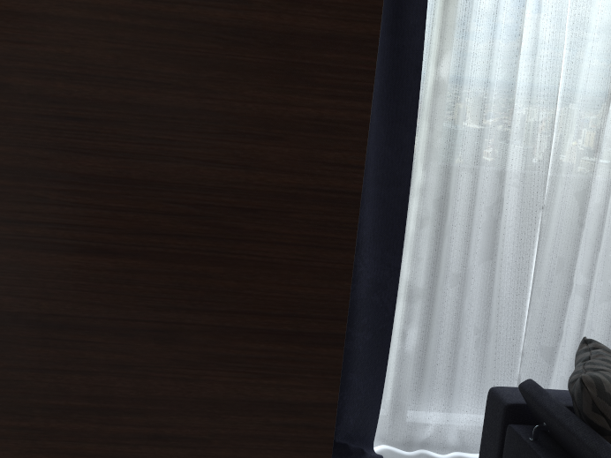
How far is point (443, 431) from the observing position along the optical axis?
3441mm

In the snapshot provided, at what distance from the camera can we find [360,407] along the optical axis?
3.33 metres

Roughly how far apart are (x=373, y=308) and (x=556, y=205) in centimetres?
91

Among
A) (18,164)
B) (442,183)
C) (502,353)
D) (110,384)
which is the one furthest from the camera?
(502,353)

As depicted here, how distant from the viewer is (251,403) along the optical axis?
153cm

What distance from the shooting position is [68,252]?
143cm

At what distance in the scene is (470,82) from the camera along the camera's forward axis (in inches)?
129

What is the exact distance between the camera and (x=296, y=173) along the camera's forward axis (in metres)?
1.46

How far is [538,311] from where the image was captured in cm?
345

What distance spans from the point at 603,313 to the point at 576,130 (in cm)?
81

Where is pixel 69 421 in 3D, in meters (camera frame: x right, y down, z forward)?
(-0.45, 0.37, 1.48)

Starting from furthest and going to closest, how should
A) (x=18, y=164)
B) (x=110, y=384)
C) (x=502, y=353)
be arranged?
1. (x=502, y=353)
2. (x=110, y=384)
3. (x=18, y=164)

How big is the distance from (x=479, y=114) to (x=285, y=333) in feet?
6.58

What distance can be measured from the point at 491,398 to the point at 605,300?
0.91 meters

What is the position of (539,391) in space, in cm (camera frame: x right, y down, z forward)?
(76, 53, 262)

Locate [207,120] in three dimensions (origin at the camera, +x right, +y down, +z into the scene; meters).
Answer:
(-0.18, -0.20, 1.42)

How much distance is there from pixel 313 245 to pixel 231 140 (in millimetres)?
254

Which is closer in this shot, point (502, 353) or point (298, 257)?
point (298, 257)

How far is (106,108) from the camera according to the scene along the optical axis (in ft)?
4.58

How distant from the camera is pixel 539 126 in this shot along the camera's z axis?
3305 mm

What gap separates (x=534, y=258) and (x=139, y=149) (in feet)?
7.75

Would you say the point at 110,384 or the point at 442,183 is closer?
the point at 110,384

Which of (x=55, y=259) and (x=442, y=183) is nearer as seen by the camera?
(x=55, y=259)
